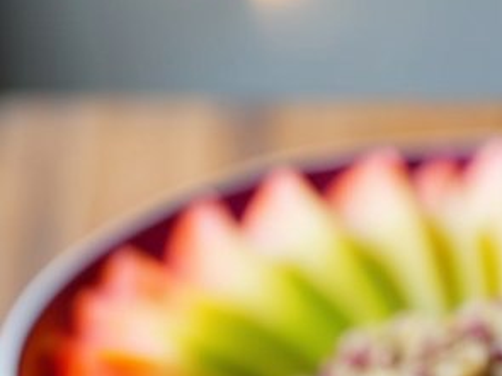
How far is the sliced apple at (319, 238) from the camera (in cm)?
78.0
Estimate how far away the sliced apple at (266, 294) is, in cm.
77.5
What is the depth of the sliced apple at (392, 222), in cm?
78.5
